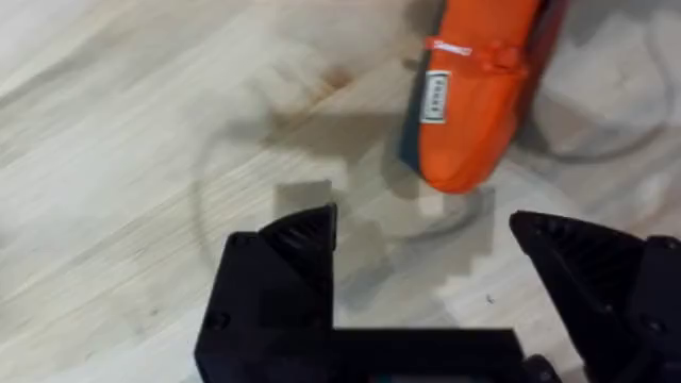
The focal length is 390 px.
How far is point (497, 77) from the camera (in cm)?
24.4
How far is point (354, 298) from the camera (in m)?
0.334
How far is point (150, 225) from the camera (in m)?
0.325
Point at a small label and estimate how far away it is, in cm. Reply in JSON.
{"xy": [433, 106], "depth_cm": 28.3}
